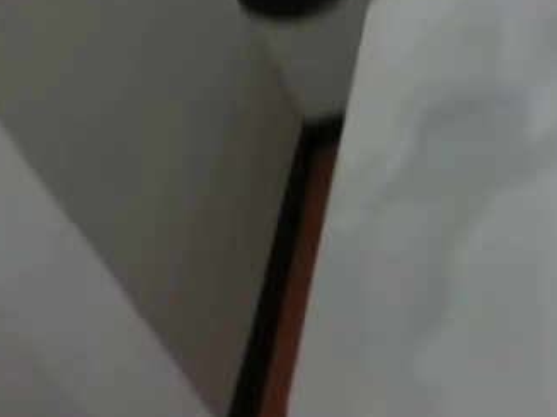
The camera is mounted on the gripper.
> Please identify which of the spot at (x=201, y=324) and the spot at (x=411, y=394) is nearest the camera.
the spot at (x=411, y=394)
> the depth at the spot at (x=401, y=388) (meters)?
0.41m
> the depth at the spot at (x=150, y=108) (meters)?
1.44m
